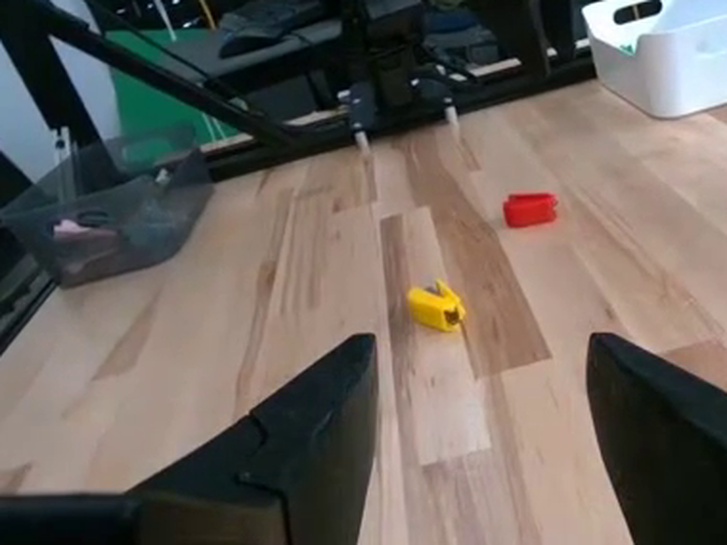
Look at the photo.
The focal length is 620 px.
1. What is the depth value of the surface at x=184, y=134, in m?
0.707 m or so.
2. Tell which is farther away: the surface at x=691, y=138 or the surface at x=310, y=108.
The farther one is the surface at x=310, y=108.
3. Please estimate how far the surface at x=310, y=108 lies from the surface at x=691, y=138. I need it in m.
About 0.772 m apart.
4. What's the range from the camera to the surface at x=714, y=492, in m?
About 0.064 m from the camera.
5. camera to the surface at x=580, y=358 longer than camera to the surface at x=651, y=488?
yes
6. quick q: the surface at x=33, y=454 under 0.58 m from the cam?
yes
7. What's the spatial distance between the surface at x=33, y=454 and the surface at x=651, y=488, in m?
It's about 0.408 m.
